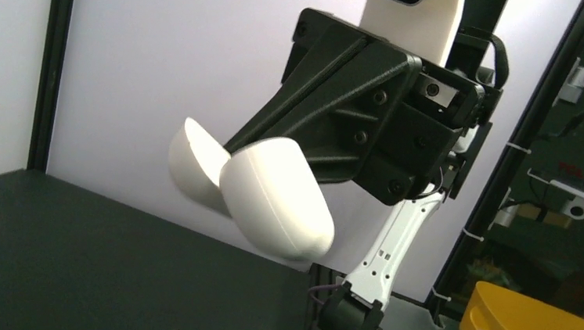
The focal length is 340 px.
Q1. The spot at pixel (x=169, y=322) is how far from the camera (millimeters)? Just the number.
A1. 516

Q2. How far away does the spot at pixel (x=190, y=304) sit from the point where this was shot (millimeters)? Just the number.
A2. 567

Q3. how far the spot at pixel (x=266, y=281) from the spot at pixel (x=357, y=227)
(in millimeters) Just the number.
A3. 247

